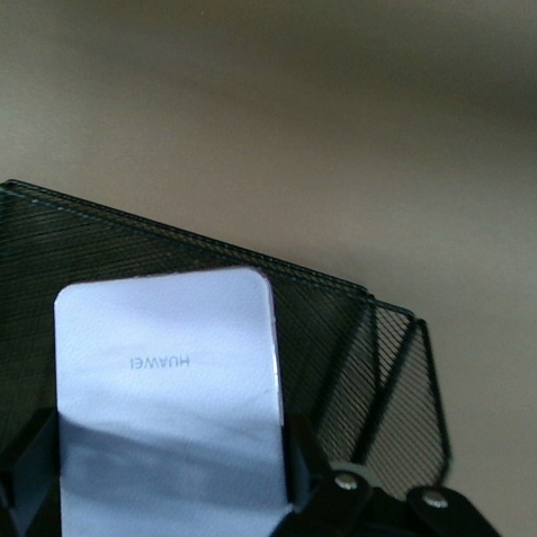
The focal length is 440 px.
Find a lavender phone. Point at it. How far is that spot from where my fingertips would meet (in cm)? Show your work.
Where the fingertips would meet: pixel (175, 427), depth ≈ 16.4 cm
Lavender phone: pixel (166, 391), depth ≈ 13.8 cm
Forward = object depth - fingertip depth = 13.8 - 16.4 = -2.6 cm
Right of the fingertips ≈ -0.1 cm
Down from the fingertips ≈ -2.1 cm
Straight-line distance = √(forward² + right² + down²) = √((-2.6)² + (-0.1)² + (-2.1)²) = 3.3 cm
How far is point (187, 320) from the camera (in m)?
0.14
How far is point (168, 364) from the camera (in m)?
0.14
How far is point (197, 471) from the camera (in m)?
0.13
